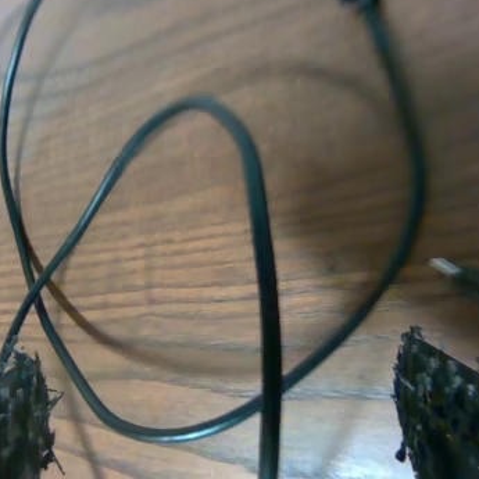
Query: My fingers vs the black plug at 367,0: how far apart, left to right? [mm] Reply in plain English.
Result: Roughly 58mm right.
Query: Tell me the distance from the viewpoint to the black plug at 367,0. [mm] Reply in plain English.
Result: The black plug at 367,0 sits about 164mm away.
